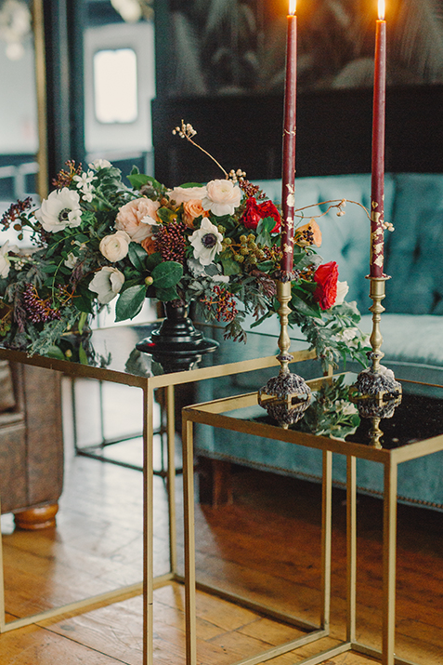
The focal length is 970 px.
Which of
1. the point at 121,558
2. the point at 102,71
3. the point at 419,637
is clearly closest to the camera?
the point at 419,637

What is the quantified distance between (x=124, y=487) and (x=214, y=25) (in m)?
2.03

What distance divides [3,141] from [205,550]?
3.41 metres

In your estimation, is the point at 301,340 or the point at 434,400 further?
the point at 301,340

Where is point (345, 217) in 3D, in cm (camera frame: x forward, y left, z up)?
(308, -39, 36)

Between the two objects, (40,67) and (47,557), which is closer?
(47,557)

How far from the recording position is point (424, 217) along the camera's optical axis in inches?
121

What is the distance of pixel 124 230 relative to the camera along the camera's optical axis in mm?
1769

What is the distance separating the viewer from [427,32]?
3362 mm

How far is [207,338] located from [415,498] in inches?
27.5

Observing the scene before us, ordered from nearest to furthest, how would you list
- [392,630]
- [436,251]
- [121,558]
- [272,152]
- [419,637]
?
[392,630]
[419,637]
[121,558]
[436,251]
[272,152]

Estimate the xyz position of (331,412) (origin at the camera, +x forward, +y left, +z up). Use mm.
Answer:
(1545, -175, -127)

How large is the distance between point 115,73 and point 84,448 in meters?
2.27

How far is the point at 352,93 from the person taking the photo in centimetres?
363

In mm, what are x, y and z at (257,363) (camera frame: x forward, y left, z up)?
(1834, -68, -58)

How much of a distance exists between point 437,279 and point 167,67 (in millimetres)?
1822

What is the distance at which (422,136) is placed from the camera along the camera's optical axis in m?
3.44

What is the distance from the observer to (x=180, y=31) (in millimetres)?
4169

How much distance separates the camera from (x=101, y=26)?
4.93m

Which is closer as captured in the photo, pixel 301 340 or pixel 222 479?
pixel 301 340

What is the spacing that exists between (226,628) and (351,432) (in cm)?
76

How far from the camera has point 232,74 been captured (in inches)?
158

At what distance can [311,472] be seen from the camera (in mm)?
2535
